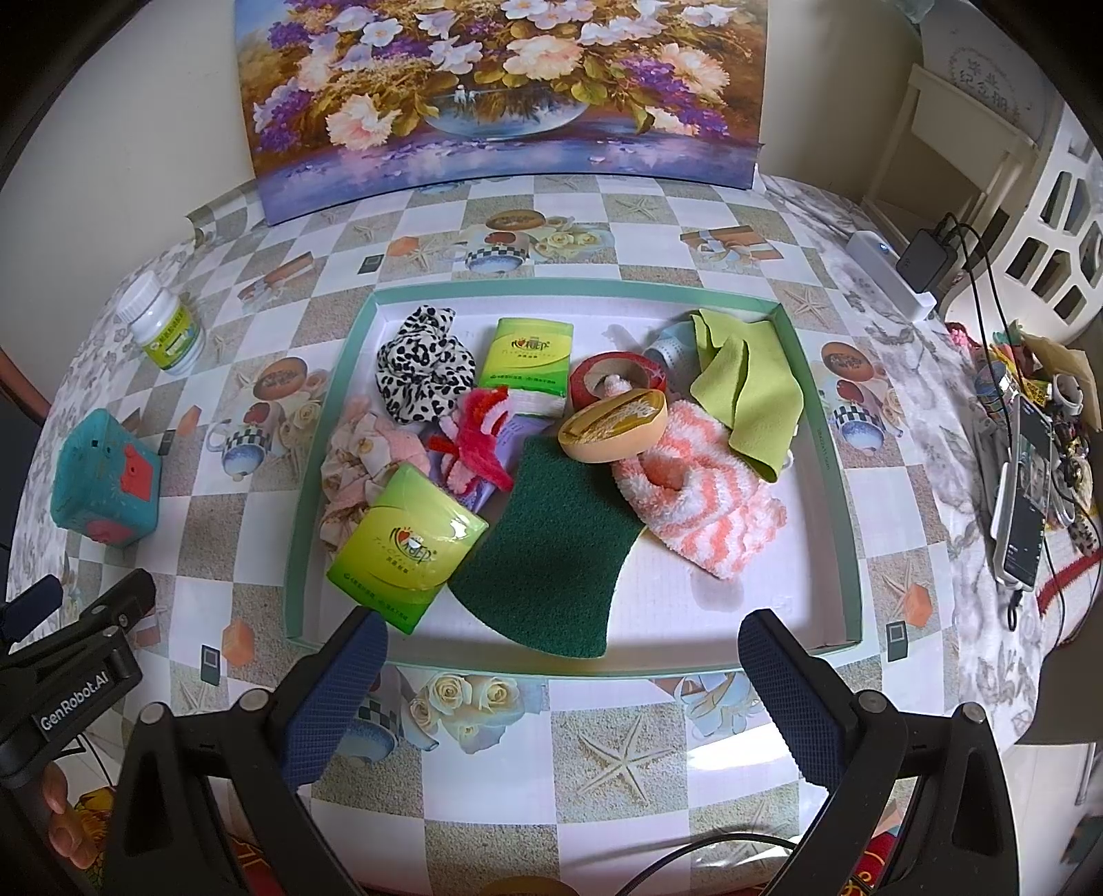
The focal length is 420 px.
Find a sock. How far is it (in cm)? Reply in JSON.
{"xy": [704, 511], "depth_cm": 15.0}
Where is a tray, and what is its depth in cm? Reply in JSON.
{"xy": [838, 483], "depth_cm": 19.9}
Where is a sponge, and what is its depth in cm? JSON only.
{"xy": [552, 545], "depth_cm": 18.3}
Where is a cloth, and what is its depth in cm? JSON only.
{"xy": [749, 383], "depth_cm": 18.7}
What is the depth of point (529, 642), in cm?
16.9
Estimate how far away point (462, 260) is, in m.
0.30
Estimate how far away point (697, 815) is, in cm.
15.7
